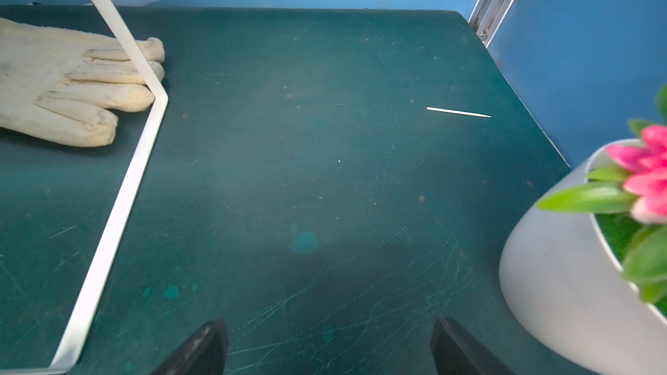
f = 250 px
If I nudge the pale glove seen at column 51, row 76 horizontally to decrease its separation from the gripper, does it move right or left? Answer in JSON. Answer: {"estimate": "right"}
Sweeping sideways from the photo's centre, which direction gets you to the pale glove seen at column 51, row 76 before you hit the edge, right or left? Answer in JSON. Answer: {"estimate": "left"}
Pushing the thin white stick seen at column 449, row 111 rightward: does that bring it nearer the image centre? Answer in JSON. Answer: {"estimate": "no"}
